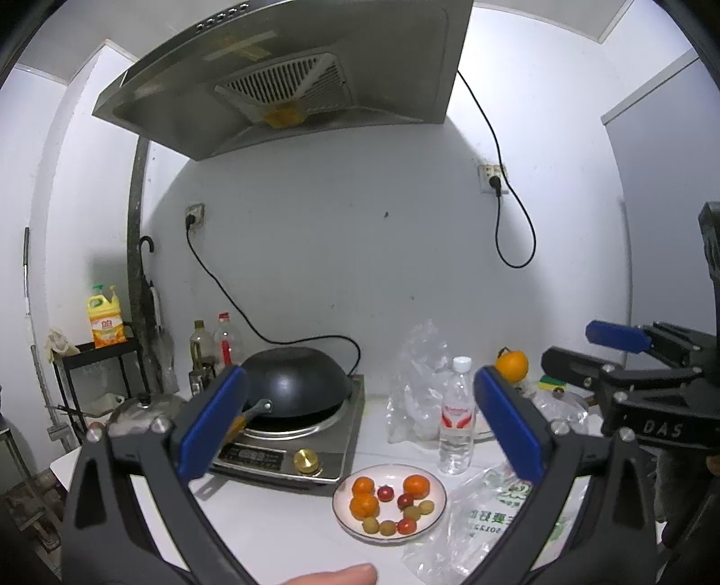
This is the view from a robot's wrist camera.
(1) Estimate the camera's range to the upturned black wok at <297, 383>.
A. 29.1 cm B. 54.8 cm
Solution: B. 54.8 cm
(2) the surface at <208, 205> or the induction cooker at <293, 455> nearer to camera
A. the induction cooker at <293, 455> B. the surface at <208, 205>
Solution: A. the induction cooker at <293, 455>
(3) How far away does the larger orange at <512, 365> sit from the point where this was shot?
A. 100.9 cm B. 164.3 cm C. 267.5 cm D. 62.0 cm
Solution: D. 62.0 cm
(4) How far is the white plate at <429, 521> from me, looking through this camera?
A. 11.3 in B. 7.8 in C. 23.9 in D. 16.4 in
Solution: A. 11.3 in
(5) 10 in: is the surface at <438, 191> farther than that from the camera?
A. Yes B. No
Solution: A. Yes
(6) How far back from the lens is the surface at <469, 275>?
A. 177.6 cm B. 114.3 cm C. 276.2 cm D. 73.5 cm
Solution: D. 73.5 cm
